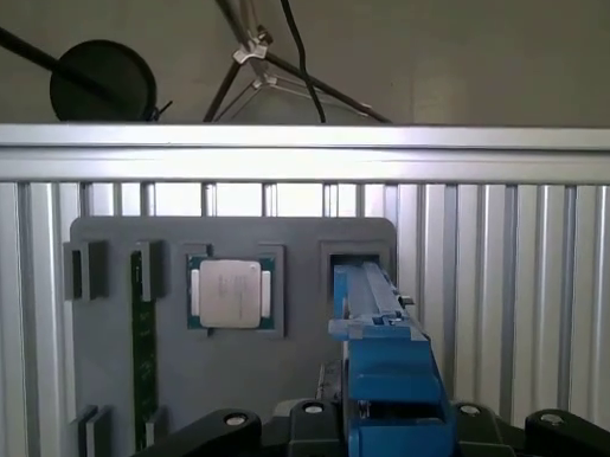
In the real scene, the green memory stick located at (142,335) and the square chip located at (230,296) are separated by 59mm, point to point.
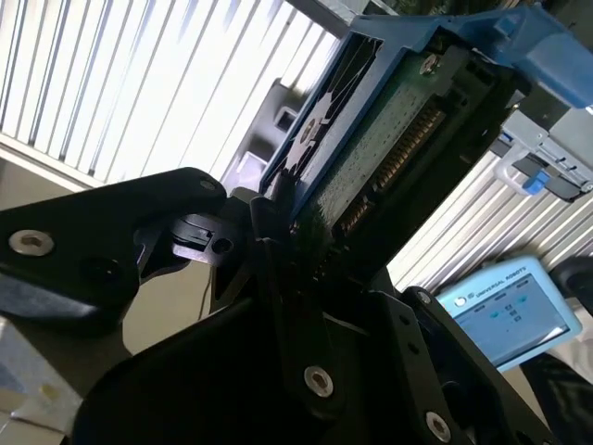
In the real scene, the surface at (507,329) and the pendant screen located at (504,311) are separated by 43mm, point to point.
